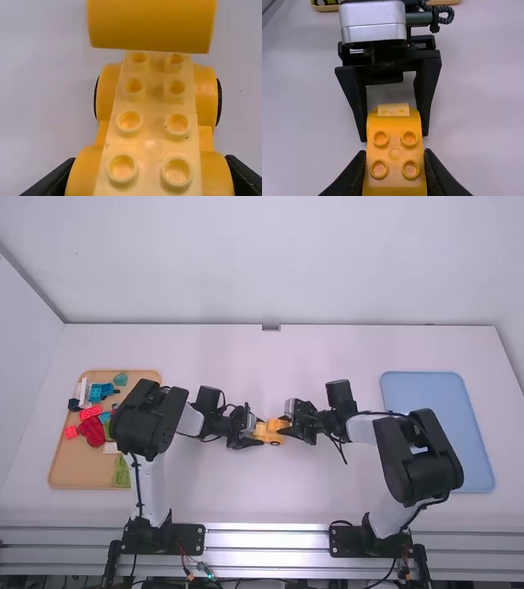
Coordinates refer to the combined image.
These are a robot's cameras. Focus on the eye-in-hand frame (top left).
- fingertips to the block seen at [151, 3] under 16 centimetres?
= Yes
